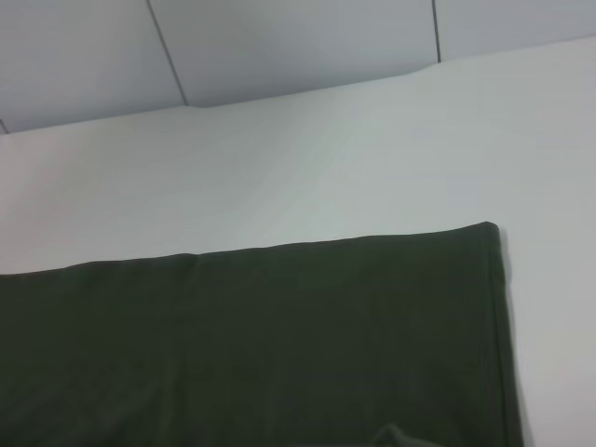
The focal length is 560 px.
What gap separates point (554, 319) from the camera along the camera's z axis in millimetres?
368

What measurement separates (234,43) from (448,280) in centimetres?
55.1

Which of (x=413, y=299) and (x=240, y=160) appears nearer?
(x=413, y=299)

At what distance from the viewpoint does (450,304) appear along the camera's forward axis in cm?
39.8

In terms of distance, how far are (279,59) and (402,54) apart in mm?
177

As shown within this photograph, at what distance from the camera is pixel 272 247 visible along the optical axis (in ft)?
1.679

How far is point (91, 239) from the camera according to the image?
0.608 m

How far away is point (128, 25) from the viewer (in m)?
0.845

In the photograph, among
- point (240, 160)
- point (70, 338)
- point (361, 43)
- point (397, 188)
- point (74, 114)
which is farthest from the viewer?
point (74, 114)

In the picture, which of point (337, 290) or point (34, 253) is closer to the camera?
point (337, 290)

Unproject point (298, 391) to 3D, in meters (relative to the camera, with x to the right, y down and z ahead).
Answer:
(-0.003, 0.108, 0.366)

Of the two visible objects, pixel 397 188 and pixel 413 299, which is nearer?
pixel 413 299

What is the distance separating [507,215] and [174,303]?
11.28 inches

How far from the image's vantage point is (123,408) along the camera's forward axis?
39.1cm

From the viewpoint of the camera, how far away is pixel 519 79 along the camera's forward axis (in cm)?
68.3

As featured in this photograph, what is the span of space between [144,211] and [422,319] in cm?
36.4

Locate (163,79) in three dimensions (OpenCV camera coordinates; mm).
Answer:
(-218, -226, 883)

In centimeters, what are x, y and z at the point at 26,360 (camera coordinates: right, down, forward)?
(-22.4, 11.0, 46.1)

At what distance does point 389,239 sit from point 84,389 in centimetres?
26.4

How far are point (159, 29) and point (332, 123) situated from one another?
1.060 ft

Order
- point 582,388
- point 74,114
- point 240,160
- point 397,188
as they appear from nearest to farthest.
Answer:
point 582,388 → point 397,188 → point 240,160 → point 74,114

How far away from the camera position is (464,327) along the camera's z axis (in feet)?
1.238

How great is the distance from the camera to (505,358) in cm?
34.9
